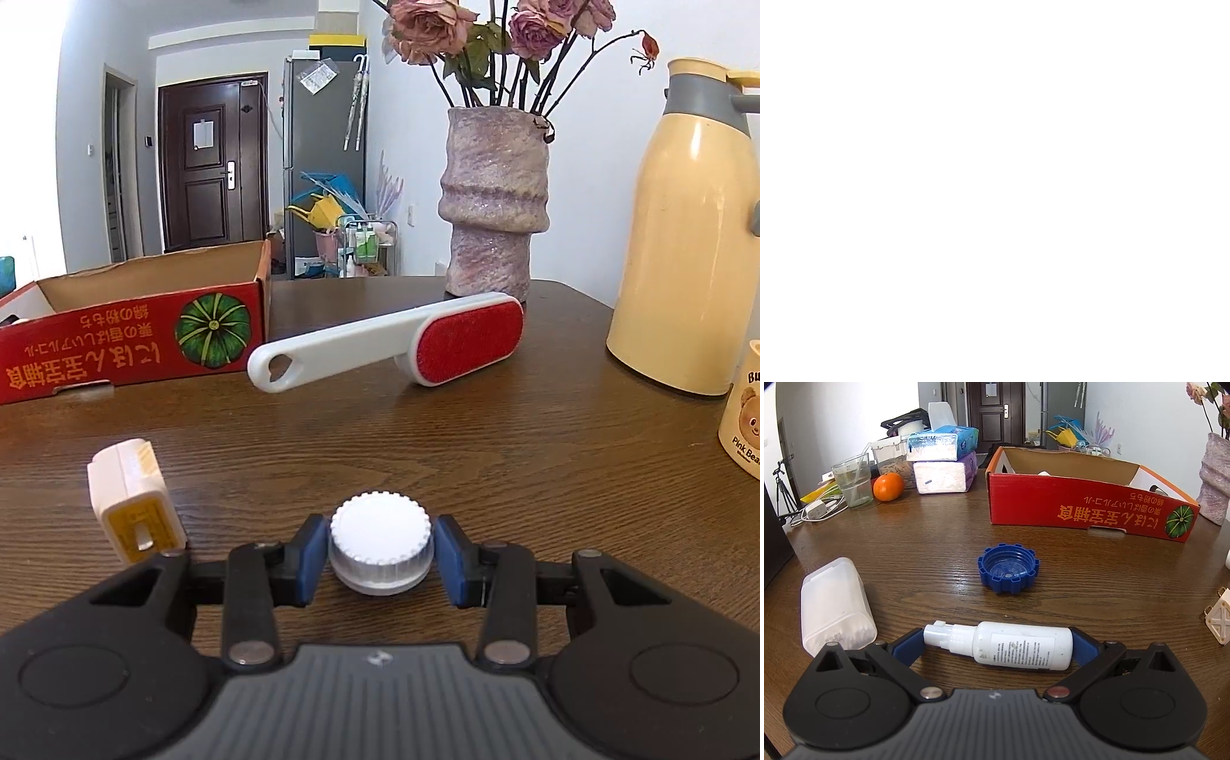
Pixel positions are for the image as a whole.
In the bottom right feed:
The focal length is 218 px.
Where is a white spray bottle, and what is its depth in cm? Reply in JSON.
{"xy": [1012, 645], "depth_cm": 12.0}
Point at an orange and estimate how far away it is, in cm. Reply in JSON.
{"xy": [888, 487], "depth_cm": 35.3}
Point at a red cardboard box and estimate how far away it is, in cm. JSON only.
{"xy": [1084, 504], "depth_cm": 24.6}
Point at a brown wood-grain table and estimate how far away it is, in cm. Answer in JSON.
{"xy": [927, 544], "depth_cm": 25.6}
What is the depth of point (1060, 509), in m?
0.256
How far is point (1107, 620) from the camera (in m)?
0.166
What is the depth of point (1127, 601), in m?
0.179
